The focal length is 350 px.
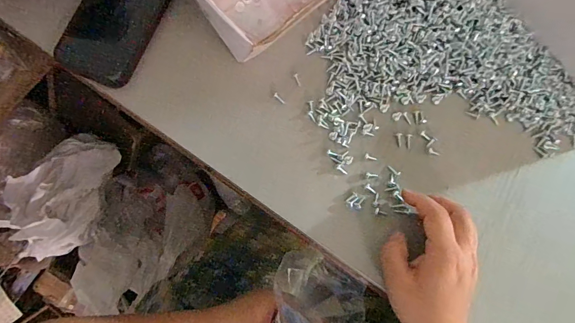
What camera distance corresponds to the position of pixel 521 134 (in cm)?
40.4

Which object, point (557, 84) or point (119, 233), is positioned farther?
point (119, 233)

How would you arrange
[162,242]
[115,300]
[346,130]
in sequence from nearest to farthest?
1. [346,130]
2. [115,300]
3. [162,242]

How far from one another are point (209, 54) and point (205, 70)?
0.018 m

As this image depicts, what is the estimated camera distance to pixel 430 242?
0.314 m

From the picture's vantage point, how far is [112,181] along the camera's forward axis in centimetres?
67.3

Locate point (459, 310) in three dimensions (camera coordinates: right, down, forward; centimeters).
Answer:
(14.3, 12.6, 30.7)

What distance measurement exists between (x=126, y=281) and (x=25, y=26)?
447 millimetres

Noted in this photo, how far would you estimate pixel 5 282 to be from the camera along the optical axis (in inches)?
30.66

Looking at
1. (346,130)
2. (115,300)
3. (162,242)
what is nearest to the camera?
(346,130)

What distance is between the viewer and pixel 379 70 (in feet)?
1.281

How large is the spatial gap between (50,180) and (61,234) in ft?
0.344

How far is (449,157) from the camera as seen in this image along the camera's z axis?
38.8cm

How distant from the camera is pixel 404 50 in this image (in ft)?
1.269

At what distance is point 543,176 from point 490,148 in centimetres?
6.1

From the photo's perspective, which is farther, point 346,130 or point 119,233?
point 119,233

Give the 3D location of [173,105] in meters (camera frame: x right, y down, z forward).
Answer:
(-0.127, -0.062, 0.375)

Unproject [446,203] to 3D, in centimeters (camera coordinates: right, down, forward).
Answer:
(14.5, 3.9, 33.4)

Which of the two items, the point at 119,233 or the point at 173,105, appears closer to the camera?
the point at 173,105

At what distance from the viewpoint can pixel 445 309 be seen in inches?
11.86

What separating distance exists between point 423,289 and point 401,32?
10.18 inches

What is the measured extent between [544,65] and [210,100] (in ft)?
1.192

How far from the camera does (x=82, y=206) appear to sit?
630 millimetres
